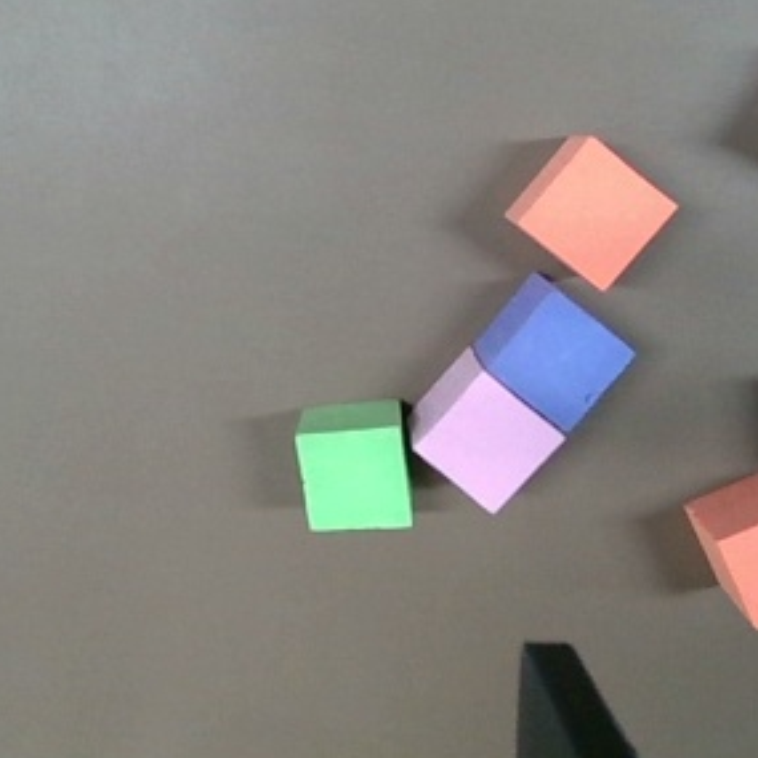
Relative to the camera, the orange block at 589,208 sits at a depth of 54.8 centimetres.
Measured across, the orange block at 589,208 comes to 6.6 centimetres.
